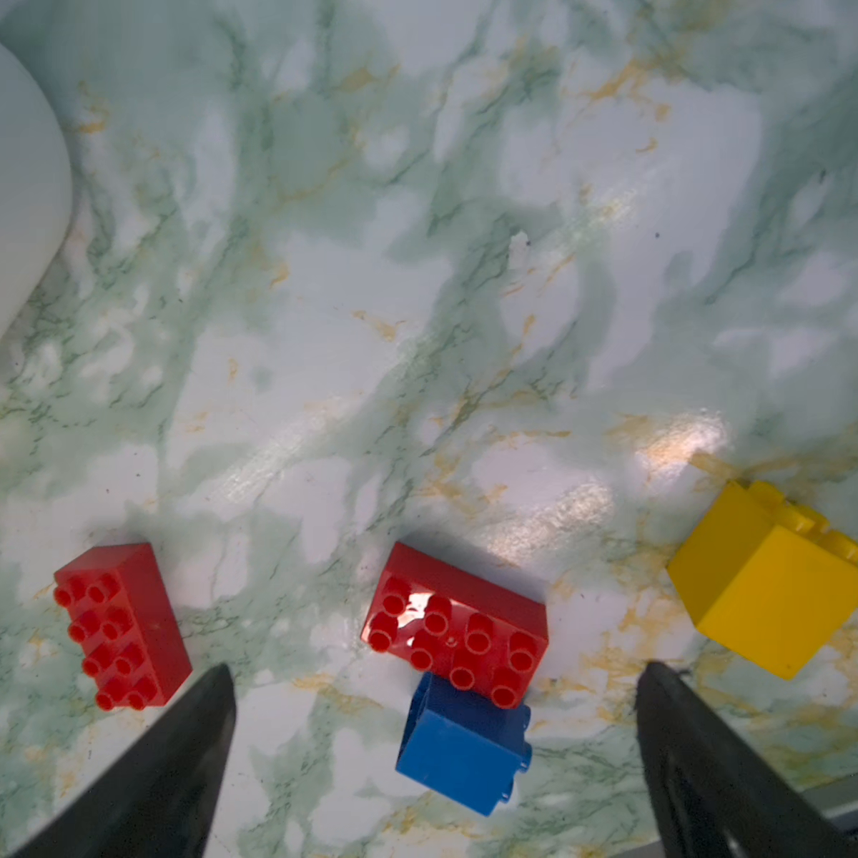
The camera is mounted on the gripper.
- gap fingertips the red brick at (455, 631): 3.3 in
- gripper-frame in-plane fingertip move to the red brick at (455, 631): 0.4 in right and 2.2 in down
